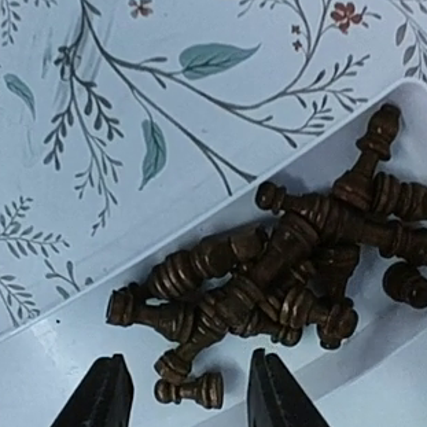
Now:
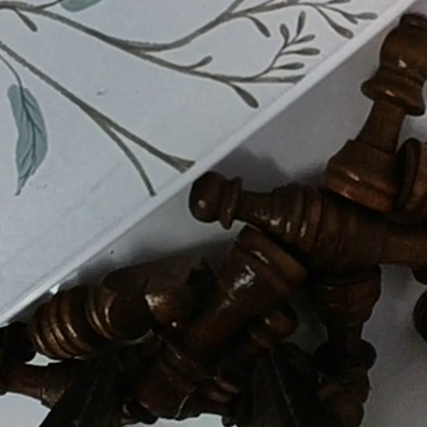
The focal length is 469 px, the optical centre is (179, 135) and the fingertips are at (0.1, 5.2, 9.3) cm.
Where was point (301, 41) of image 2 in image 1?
[324, 112]
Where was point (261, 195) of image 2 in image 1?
[296, 197]
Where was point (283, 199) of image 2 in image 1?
[309, 200]
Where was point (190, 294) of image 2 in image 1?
[257, 240]
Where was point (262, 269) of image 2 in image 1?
[297, 234]
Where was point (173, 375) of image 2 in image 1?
[245, 298]
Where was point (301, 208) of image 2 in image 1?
[318, 204]
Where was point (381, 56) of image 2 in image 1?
[368, 125]
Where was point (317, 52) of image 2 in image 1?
[332, 119]
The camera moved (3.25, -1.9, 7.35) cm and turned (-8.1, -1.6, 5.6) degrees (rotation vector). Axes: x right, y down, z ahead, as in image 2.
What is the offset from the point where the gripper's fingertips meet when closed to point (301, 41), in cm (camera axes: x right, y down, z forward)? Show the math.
In image 1: (324, 112)
Lens distortion: too large to triangulate
Depth ≈ 10.4 cm
Right of the camera = (x - centre x) * depth / focal length = (301 - 179) * 10.4 / 469 = 2.7 cm
Down from the camera = (y - centre y) * depth / focal length = (41 - 135) * 10.4 / 469 = -2.1 cm
Offset = (right, down, depth) - fingertips = (2.7, -2.1, 10.4) - (0.1, 5.2, 9.3) = (2.6, -7.3, 1.1) cm
Between the fingers? no
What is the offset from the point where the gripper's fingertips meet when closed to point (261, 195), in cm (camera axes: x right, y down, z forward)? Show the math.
In image 1: (296, 197)
Lens distortion: small
Corrected for the turn = (296, 197) rotated by (8.1, 1.6, -5.6) degrees = (311, 118)
Shift in y = 118 - 195 = -77 px
Pixels from centre = 118 - 135 = -17 px
Depth = (focal length * move down - pixels from centre * move ahead) / shift = (469 * (-1.9) - (-17) * 7.35) / (-77) = (-891.1 - (-124.95)) / (-77) = -766.15 / (-77) = 9.9 cm
Right of the camera = (x - centre x) * depth / focal length = (261 - 179) * 9.9 / 469 = 1.7 cm
Down from the camera = (y - centre y) * depth / focal length = (195 - 135) * 9.9 / 469 = 1.3 cm
Offset = (right, down, depth) - fingertips = (1.7, 1.3, 9.9) - (0.1, 5.2, 9.3) = (1.6, -3.9, 0.6) cm
Between the fingers? no
